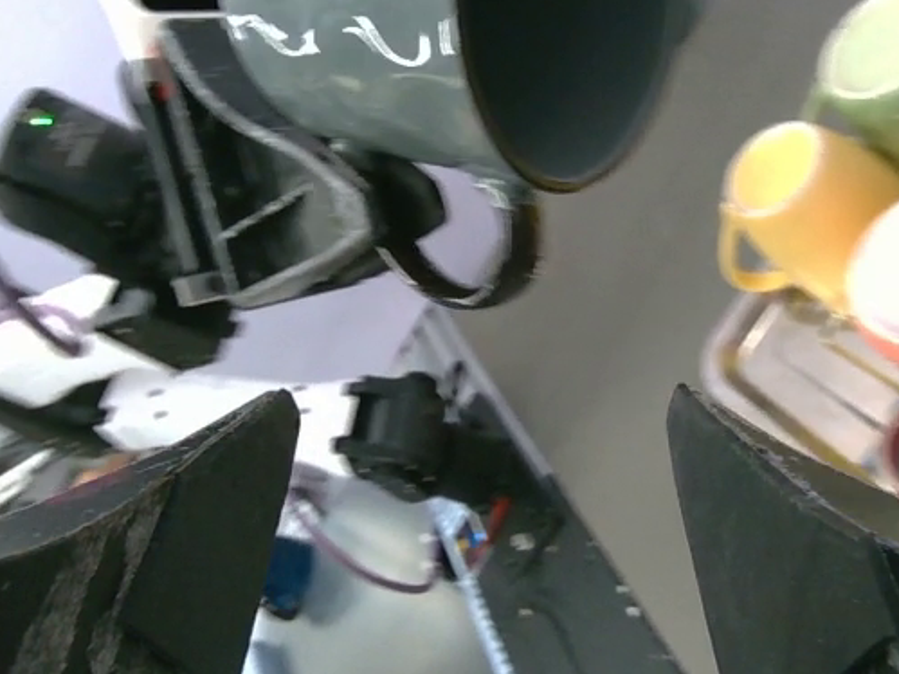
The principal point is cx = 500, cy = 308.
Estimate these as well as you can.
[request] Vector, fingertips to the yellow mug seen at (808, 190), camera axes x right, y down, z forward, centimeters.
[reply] [15.2, -7.8, 19.1]
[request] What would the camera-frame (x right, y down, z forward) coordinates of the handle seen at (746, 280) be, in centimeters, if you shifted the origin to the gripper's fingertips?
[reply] [15.9, -3.8, 29.5]
